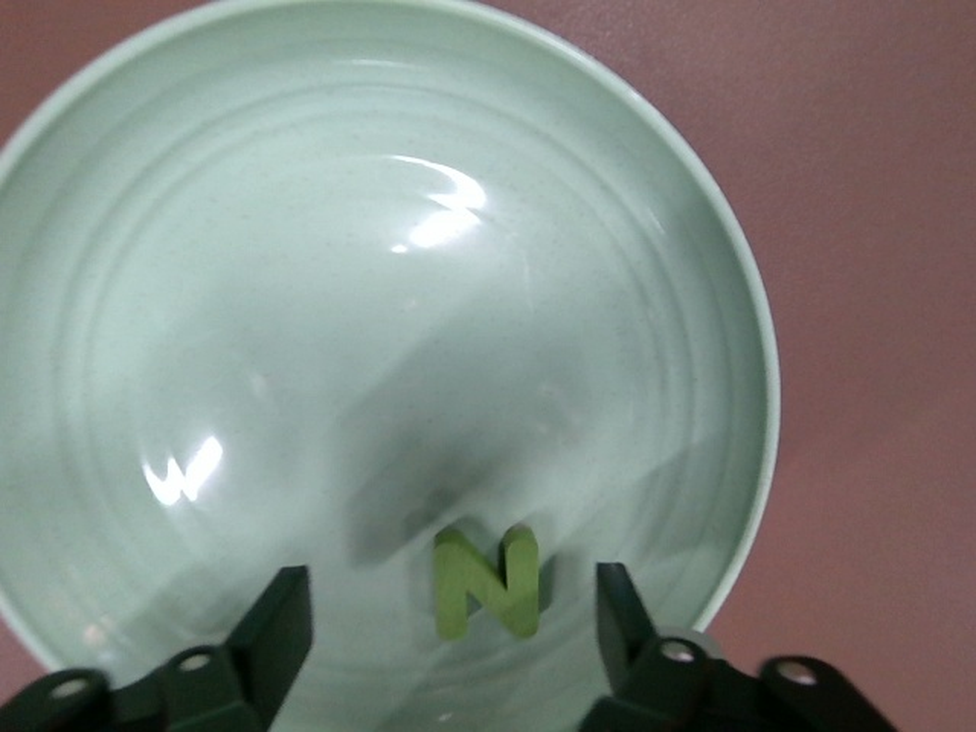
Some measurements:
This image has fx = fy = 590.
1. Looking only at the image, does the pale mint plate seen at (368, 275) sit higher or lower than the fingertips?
Higher
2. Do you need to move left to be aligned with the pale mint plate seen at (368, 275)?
Yes
